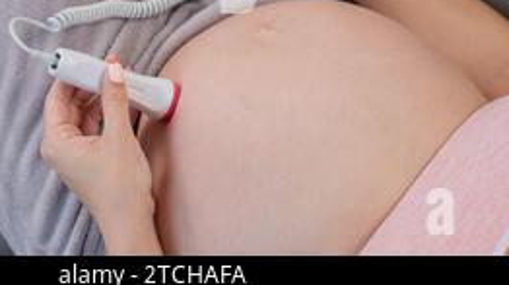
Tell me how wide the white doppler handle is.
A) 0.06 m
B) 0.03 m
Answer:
B
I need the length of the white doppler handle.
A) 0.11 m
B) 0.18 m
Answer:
A
